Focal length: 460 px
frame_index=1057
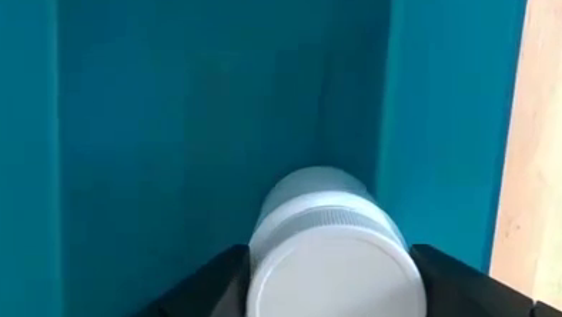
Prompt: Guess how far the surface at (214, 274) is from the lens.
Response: 88 millimeters

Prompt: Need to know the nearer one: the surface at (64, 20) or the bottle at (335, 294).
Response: the bottle at (335, 294)

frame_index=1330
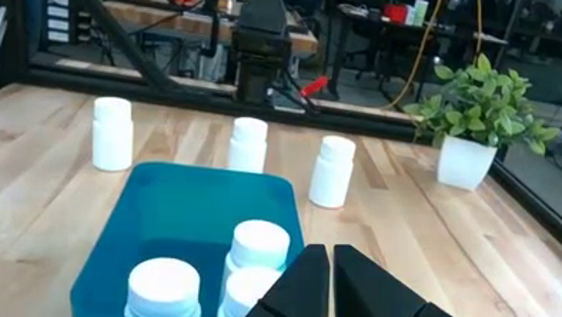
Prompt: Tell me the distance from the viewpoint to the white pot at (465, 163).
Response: 585 millimeters

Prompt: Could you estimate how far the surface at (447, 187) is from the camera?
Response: 602 millimeters

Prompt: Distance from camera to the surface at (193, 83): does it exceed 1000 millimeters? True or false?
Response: false

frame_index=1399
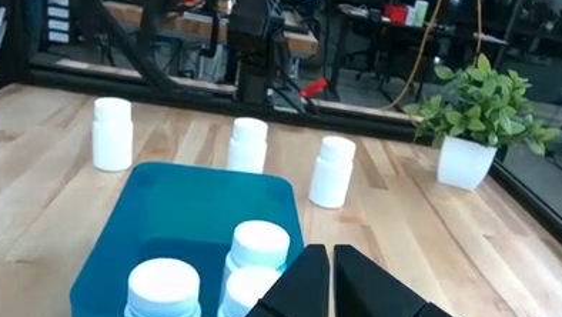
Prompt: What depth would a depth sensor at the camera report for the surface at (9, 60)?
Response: 683 millimeters

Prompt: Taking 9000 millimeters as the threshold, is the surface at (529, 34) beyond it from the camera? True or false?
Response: false

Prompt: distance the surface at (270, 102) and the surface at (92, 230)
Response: 409 millimeters

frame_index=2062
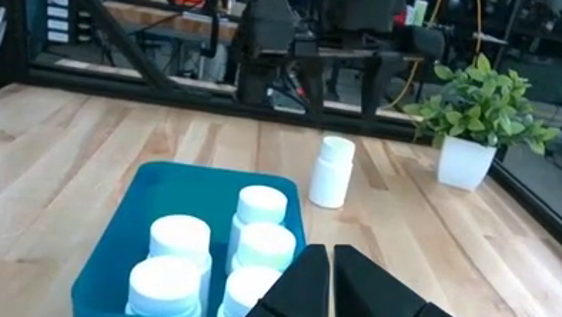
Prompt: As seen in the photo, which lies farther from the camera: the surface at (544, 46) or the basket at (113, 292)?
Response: the surface at (544, 46)

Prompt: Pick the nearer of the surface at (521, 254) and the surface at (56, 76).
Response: the surface at (521, 254)

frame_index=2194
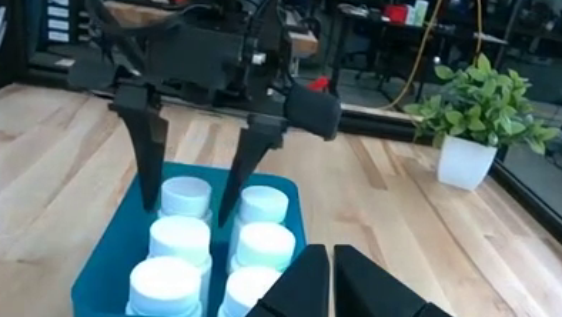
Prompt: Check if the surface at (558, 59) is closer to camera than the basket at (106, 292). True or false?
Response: false

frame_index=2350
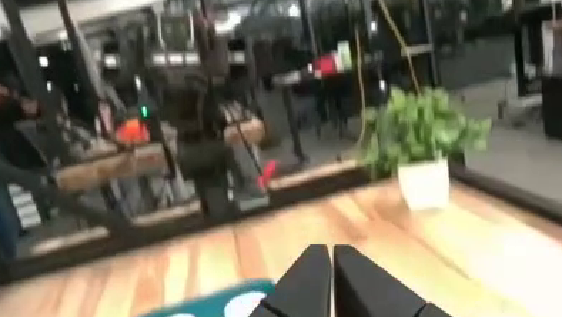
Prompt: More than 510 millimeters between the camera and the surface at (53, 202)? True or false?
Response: true

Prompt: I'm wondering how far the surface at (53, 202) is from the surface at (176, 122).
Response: 220 millimeters

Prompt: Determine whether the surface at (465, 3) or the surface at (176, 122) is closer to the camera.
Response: the surface at (176, 122)

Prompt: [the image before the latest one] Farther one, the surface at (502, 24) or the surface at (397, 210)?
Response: the surface at (502, 24)

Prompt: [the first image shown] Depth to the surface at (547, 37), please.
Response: 156 millimeters

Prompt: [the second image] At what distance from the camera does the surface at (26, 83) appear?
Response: 702 millimeters

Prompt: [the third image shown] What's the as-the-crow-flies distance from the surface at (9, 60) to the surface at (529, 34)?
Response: 4059 millimeters

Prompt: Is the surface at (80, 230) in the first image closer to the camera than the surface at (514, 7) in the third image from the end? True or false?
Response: true

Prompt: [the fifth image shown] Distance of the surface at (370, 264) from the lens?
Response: 90 millimeters

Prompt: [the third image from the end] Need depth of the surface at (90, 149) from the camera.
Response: 531 millimeters

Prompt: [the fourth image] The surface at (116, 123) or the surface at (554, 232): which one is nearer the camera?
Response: the surface at (554, 232)

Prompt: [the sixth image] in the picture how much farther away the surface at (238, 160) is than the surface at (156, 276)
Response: 142 millimeters

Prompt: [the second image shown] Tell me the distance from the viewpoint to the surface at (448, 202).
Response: 560 millimeters

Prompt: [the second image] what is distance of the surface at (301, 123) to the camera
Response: 739 millimeters

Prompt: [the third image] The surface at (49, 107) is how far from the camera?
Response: 633 millimeters

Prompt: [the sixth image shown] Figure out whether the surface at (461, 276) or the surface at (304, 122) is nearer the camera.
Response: the surface at (461, 276)

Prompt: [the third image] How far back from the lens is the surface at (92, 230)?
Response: 388 millimeters

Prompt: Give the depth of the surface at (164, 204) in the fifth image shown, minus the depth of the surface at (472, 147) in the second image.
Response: -249 millimeters

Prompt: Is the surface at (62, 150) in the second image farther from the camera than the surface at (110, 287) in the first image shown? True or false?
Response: true

